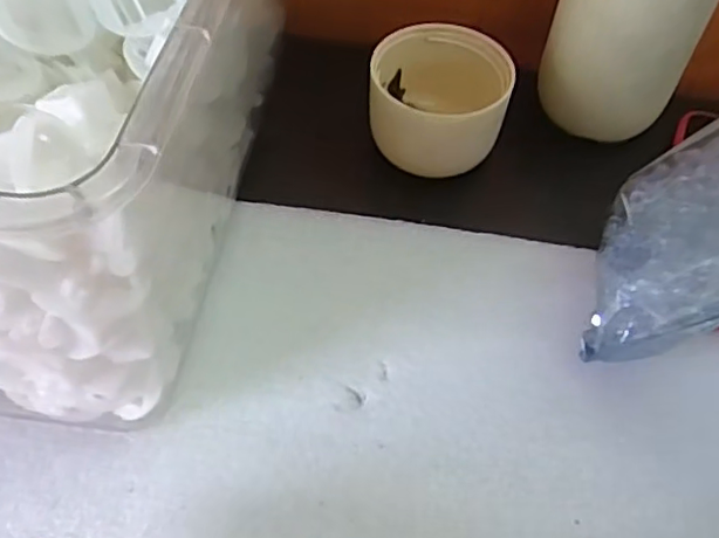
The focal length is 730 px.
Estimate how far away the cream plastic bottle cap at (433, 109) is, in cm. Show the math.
Edge pixels: (442, 23), (442, 178)
Actual size ≈ 7.7 cm
Size in the image = 178 − 23 = 155 px
Distance from the camera = focal length × actual size ÷ size in the image = 730 × 7.7 ÷ 155 = 36.3 cm
